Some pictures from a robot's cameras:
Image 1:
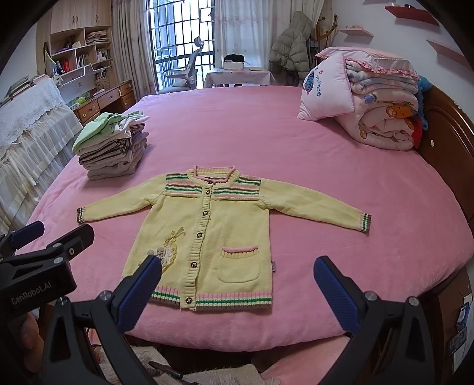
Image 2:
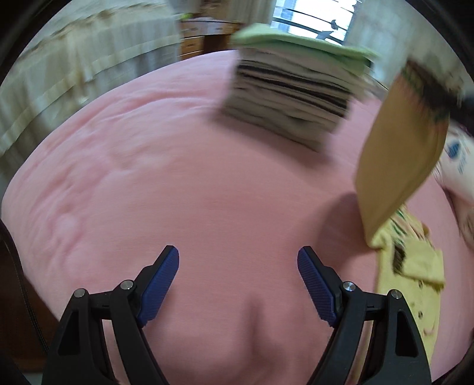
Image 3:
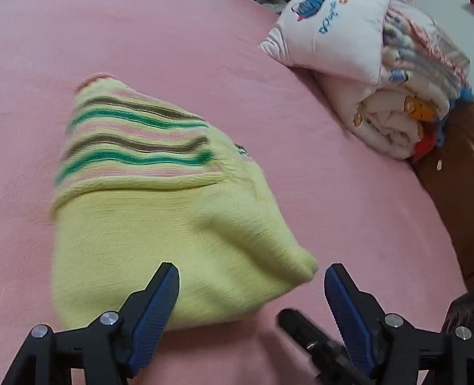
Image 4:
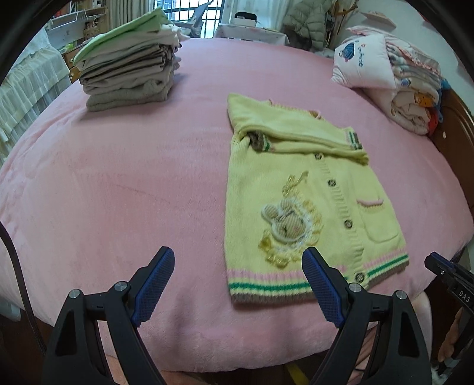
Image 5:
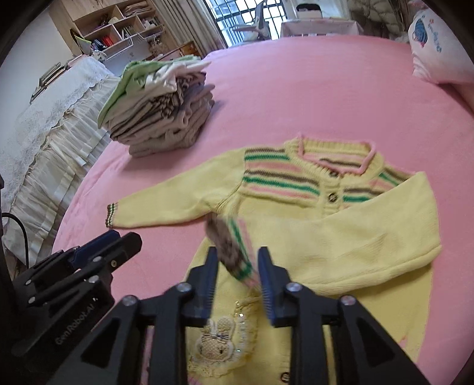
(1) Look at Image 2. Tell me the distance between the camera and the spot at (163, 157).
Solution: 9.4 inches
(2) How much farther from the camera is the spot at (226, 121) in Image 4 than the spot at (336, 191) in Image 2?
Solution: 1.9 inches
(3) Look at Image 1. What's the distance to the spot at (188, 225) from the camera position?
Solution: 16.0 inches
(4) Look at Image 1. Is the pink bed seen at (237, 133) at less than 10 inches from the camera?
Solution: no
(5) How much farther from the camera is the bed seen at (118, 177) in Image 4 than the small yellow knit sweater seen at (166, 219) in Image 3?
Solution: 2.8 inches
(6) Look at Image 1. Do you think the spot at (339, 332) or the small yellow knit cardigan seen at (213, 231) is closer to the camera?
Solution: the spot at (339, 332)
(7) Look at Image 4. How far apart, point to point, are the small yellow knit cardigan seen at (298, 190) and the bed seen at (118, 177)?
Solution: 10.0 inches
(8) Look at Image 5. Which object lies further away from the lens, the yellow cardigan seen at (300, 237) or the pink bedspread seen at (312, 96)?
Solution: the pink bedspread
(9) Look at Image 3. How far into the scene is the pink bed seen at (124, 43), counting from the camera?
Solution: 12.8 inches
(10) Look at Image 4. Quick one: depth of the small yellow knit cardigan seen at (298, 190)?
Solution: 9.4 inches
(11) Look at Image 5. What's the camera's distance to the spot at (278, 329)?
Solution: 5.5 inches
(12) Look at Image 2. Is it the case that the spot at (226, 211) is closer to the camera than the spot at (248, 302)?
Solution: no
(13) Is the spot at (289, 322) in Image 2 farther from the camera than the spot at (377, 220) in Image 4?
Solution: no
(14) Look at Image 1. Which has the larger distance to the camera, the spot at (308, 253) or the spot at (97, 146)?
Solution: the spot at (97, 146)
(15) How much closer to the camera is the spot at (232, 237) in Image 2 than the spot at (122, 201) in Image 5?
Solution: 6.4 inches
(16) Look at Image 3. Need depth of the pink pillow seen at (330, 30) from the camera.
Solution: 22.7 inches
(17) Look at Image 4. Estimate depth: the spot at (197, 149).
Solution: 10.6 inches
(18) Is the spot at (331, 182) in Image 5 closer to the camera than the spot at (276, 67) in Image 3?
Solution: yes
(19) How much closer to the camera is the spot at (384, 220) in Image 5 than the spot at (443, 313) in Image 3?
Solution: 12.0 inches
